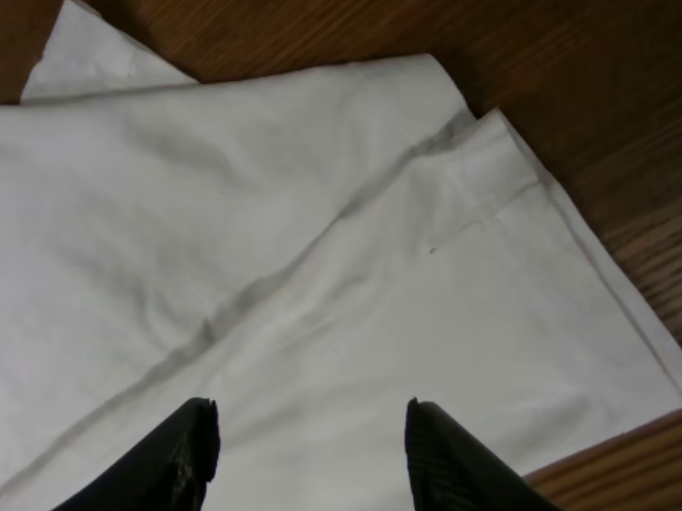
- sideways alignment to the white cloth at pixel (x=288, y=245): left by 1.1 centimetres
- the white cloth at pixel (x=288, y=245) forward distance from tips along the approach axis: 12.3 centimetres
